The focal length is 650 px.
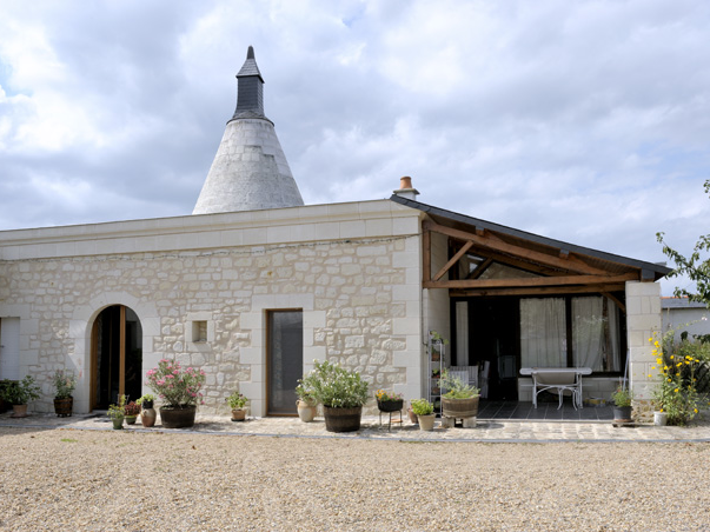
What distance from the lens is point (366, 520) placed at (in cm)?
436

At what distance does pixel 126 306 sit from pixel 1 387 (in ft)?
7.81

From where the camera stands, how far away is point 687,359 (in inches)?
335

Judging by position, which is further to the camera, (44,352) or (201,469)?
(44,352)

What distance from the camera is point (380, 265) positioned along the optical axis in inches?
355

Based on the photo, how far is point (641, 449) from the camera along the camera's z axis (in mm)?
6605

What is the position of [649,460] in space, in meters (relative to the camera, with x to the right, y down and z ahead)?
(2.68, 1.78, 5.99)

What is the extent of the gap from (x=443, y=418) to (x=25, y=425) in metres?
5.80

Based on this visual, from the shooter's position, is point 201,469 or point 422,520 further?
point 201,469

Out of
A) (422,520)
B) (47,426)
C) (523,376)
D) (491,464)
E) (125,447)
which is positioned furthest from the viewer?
(523,376)

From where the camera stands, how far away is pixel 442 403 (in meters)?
8.19

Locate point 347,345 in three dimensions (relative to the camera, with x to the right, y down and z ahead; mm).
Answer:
(-98, 1099, 9031)

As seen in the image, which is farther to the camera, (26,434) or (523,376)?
(523,376)

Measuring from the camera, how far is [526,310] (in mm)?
11152

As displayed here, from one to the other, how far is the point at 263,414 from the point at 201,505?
4596 mm

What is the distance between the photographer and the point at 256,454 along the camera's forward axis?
6.69 metres

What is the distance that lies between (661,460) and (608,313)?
5038 mm

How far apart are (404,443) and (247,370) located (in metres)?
3.00

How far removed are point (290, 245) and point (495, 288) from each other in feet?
11.3

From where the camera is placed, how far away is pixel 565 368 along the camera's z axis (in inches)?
400

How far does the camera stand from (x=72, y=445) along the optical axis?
741cm

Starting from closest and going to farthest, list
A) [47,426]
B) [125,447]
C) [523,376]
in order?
[125,447] < [47,426] < [523,376]

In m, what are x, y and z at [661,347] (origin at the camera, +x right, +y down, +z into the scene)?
(3.74, 1.00, 8.02)
